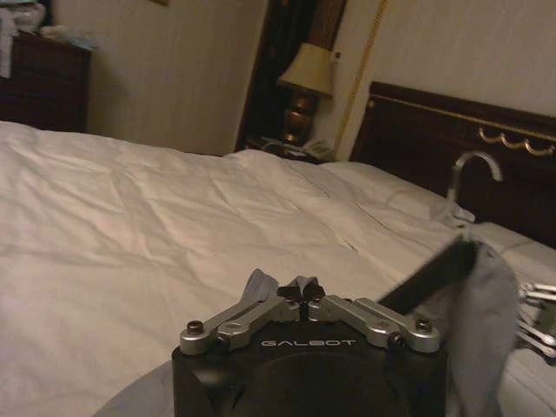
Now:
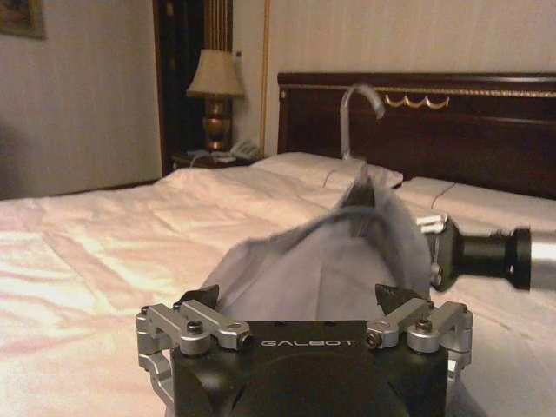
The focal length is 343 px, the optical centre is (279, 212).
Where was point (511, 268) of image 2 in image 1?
out of view
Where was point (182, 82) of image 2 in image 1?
[276, 69]
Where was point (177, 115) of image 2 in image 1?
[263, 101]
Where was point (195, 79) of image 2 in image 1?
[289, 70]
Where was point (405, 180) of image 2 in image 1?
[476, 222]
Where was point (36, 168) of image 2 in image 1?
[127, 119]
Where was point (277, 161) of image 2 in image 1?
[346, 167]
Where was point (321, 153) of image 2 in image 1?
[393, 171]
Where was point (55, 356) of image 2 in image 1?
[83, 275]
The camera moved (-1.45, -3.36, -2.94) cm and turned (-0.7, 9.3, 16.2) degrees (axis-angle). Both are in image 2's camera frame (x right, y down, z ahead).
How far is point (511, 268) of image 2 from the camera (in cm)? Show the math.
Match in image 1: out of view, so can't triangulate
Depth: about 34.9 cm
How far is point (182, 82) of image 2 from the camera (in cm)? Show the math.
Match in image 1: (276, 69)
Lens distortion: small
Without the rotation = (276, 69) rotated by (0.7, -9.3, -16.2) degrees = (178, 75)
Parallax in y = 75 - 82 = -7 px, too small to triangulate
Depth: about 357.5 cm
